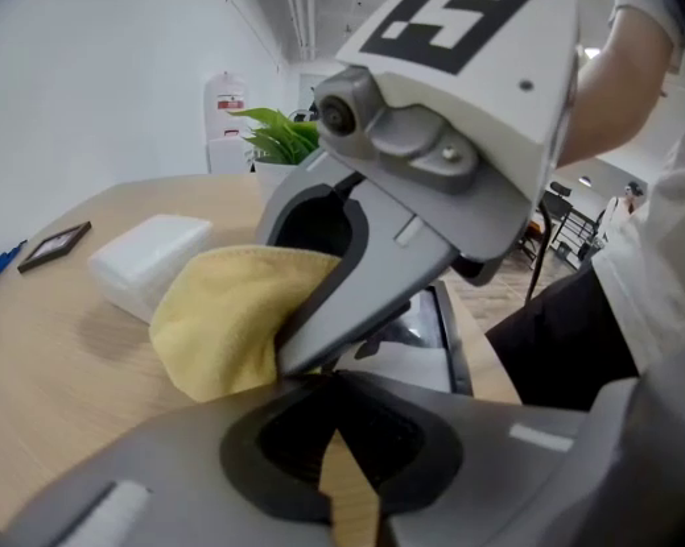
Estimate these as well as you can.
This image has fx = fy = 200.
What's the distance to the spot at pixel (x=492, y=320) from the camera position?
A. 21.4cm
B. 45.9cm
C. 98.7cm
C
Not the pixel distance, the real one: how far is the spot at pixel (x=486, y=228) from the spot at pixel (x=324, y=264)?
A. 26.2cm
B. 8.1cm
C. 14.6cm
B
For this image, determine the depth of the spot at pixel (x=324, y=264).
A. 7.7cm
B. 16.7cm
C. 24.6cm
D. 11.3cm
D
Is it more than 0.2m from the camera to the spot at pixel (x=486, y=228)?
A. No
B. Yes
A
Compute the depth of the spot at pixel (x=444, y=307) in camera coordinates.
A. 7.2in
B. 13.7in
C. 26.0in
A
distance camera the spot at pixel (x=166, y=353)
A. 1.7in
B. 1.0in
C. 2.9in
C
